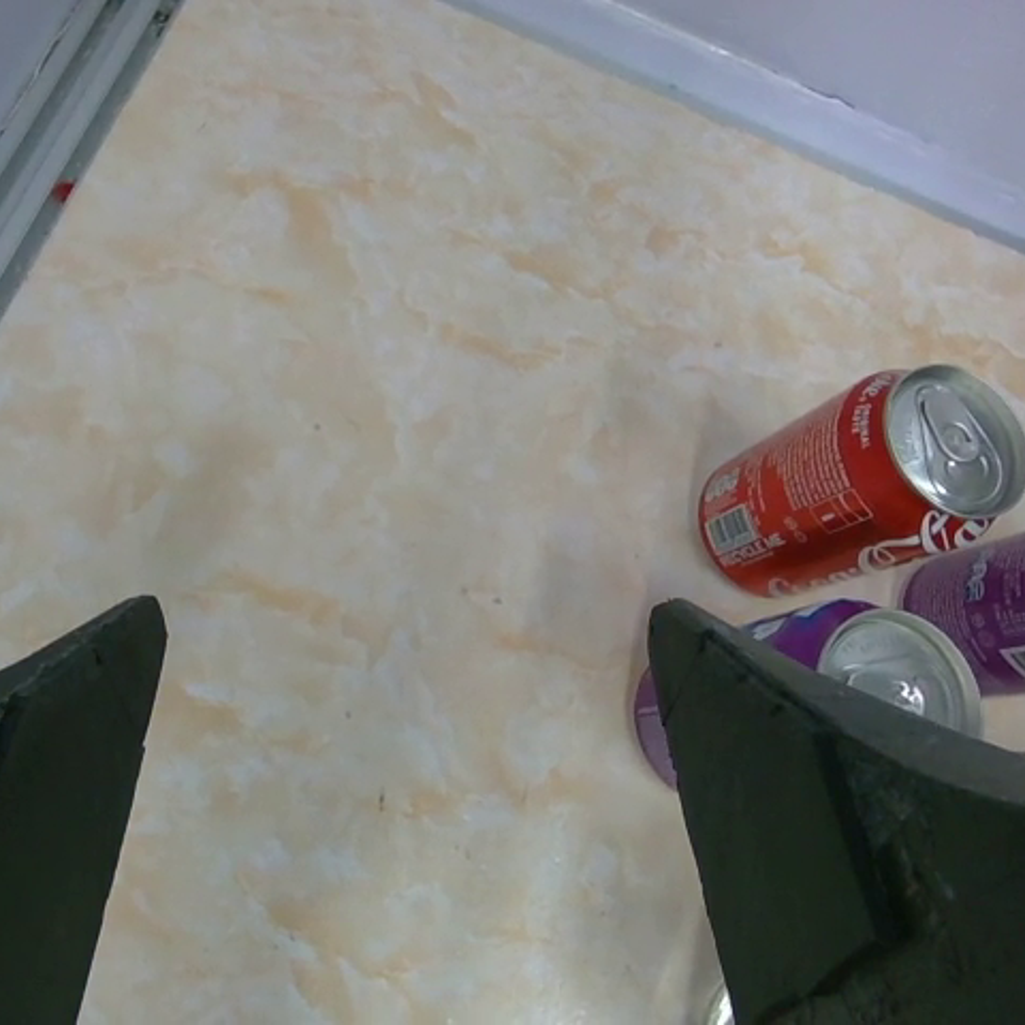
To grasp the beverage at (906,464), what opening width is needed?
About 0.062 meters
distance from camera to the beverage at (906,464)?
About 0.265 meters
